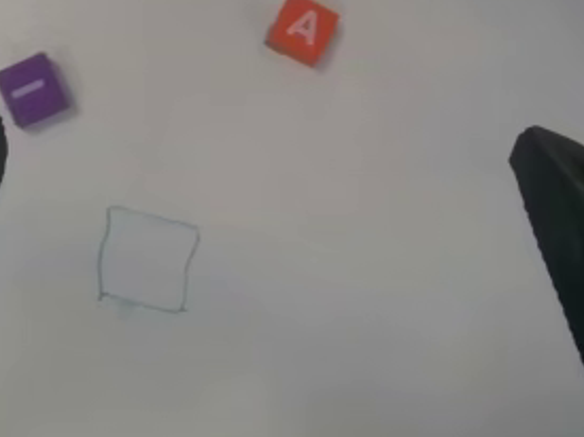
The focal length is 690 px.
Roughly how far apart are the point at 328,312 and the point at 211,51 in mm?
157

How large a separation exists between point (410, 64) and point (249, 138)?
10.2cm

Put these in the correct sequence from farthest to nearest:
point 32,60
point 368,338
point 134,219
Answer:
1. point 368,338
2. point 134,219
3. point 32,60

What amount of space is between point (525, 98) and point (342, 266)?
14.4cm

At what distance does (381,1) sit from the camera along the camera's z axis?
0.39 metres

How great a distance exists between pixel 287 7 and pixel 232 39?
0.04 m

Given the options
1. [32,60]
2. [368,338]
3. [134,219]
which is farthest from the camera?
[368,338]

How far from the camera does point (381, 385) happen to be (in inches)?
15.38

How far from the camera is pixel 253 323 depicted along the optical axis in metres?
0.38

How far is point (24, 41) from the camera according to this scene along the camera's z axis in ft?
1.16

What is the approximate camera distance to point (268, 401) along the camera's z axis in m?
0.38

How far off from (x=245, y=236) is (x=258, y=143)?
0.05 metres

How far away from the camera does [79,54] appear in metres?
0.36

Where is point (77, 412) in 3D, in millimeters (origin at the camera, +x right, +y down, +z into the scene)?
(-113, 102, 359)

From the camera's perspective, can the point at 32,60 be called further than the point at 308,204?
No

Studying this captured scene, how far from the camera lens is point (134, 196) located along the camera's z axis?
36.6 centimetres

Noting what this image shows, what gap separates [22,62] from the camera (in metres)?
0.34

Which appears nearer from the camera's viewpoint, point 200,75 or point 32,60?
point 32,60

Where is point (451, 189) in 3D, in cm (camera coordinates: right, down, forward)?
(8.8, -1.7, 40.0)

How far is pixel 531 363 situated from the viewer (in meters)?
0.41

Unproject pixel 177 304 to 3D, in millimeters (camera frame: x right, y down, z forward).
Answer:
(-62, 46, 370)

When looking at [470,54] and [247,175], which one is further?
[470,54]

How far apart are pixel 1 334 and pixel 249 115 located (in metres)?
0.18
